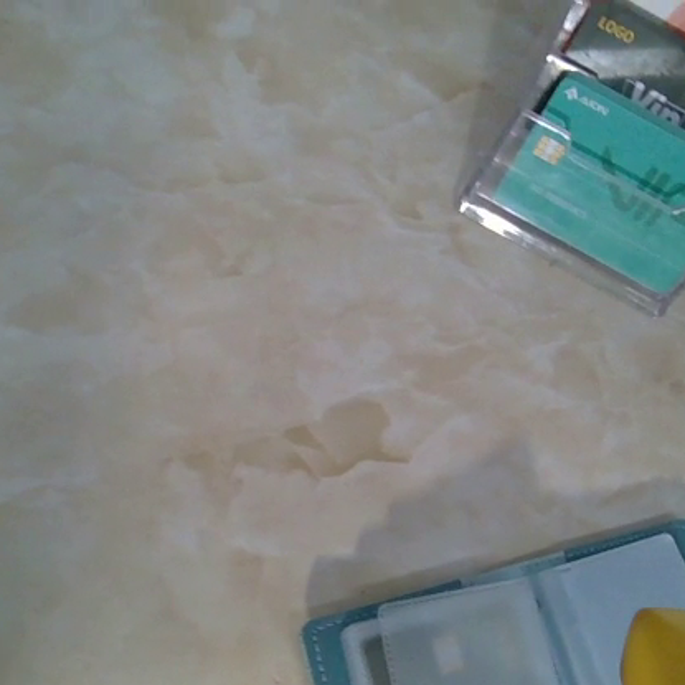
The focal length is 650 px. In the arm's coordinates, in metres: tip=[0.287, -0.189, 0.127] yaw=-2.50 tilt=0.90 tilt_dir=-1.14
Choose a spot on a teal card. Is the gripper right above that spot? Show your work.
Teal card: at (616, 182)
Spot straight below the gripper: (203, 665)
Offset right in the image ≈ 0.153 m
Offset up in the image ≈ 0.186 m
Image right, in the arm's axes = (cos(yaw), sin(yaw)) = (cos(-2.50), sin(-2.50)) = (-0.801, -0.598)
Image up, in the arm's axes = (-sin(yaw), cos(yaw)) = (0.598, -0.801)
Move = offset right · image right + offset up · image up = 0.153 · (-0.801, -0.598) + 0.186 · (0.598, -0.801) = (-0.011, -0.240) m
Goal = tip + move = (0.287, -0.189) + (-0.011, -0.240) = (0.276, -0.429) m
Distance to move = √((-0.011)² + (-0.240)²) = 0.240 m
Lined up (within 0.02 m)? 0.240 ≥ 0.02, so no
